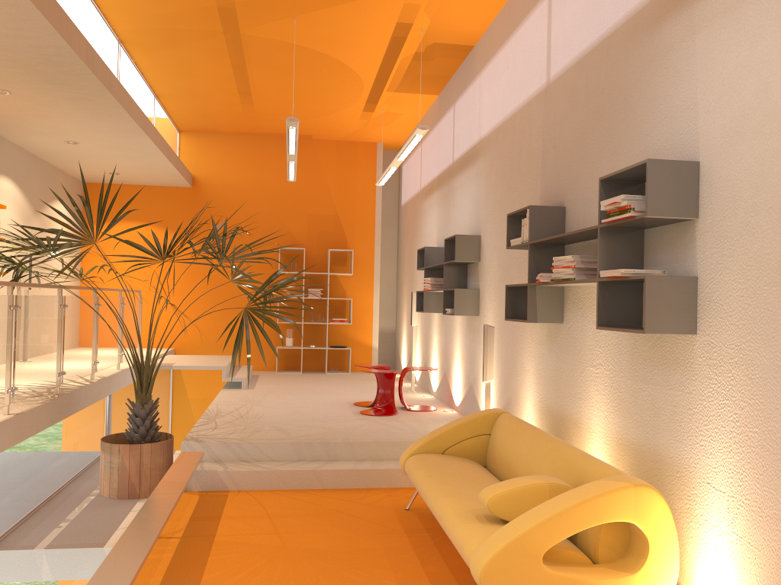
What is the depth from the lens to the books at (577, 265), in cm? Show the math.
Edges: (553, 264), (597, 264)
True span across the line of sight ≈ 26.1 cm
Apparent span = 597 - 553 = 44 px
Focal length ≈ 680 px
Distance = focal length * true span / apparent span = 680 * 26.1 / 44 = 403.4 cm
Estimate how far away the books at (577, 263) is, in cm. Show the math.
Edges: (552, 263), (597, 263)
True span across the line of sight ≈ 26.1 cm
Apparent span = 597 - 552 = 45 px
Distance = focal length * true span / apparent span = 680 * 26.1 / 45 = 394.4 cm
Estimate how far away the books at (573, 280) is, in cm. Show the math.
Edges: (550, 281), (594, 278)
True span across the line of sight ≈ 25.8 cm
Apparent span = sqrt((594 - 550)^2 + (281 - 278)^2) = 44 px
Distance = focal length * true span / apparent span = 680 * 25.8 / 44 = 398.7 cm
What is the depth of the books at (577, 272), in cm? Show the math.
Edges: (552, 272), (597, 272)
True span across the line of sight ≈ 26.1 cm
Apparent span = 597 - 552 = 45 px
Distance = focal length * true span / apparent span = 680 * 26.1 / 45 = 394.4 cm
